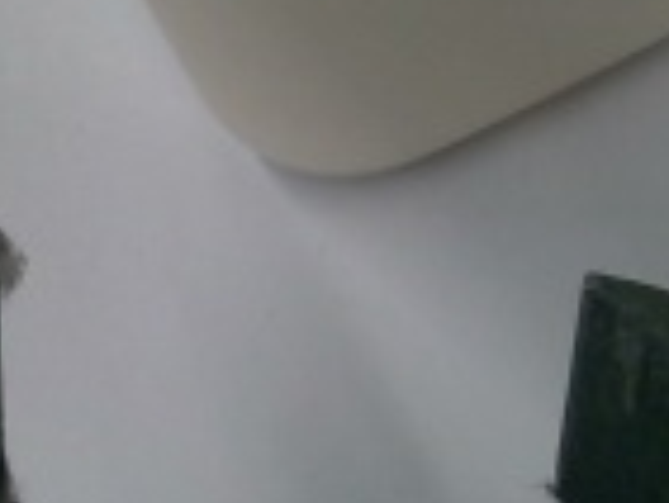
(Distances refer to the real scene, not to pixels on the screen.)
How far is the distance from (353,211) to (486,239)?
0.027 meters

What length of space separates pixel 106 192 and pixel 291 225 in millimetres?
43

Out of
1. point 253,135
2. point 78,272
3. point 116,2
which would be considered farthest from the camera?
point 116,2

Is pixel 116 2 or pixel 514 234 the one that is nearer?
pixel 514 234

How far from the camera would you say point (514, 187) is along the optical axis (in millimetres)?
209

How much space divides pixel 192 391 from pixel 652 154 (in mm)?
99

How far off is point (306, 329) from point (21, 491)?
0.065 meters

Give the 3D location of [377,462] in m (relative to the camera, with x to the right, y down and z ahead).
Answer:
(0.007, 0.039, 0.190)

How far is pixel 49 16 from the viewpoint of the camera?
9.63 inches

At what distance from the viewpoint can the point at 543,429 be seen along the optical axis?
0.189m

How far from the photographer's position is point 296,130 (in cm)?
18.6

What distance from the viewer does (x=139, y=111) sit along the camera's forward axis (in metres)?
0.230

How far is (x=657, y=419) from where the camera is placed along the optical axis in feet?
0.299

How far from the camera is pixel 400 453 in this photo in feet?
0.625

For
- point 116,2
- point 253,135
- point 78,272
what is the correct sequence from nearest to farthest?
point 253,135 → point 78,272 → point 116,2

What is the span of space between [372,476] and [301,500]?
0.014 m

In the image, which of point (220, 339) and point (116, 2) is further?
point (116, 2)

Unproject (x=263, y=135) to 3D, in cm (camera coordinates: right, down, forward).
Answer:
(-1.4, -2.2, 19.2)

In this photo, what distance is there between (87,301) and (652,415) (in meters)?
0.144

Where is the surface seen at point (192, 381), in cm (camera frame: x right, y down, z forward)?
(-2.8, 2.6, 20.2)

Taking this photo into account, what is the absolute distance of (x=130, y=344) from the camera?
0.207 metres

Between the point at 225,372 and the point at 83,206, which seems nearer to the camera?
the point at 225,372

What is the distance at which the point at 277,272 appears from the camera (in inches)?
8.22
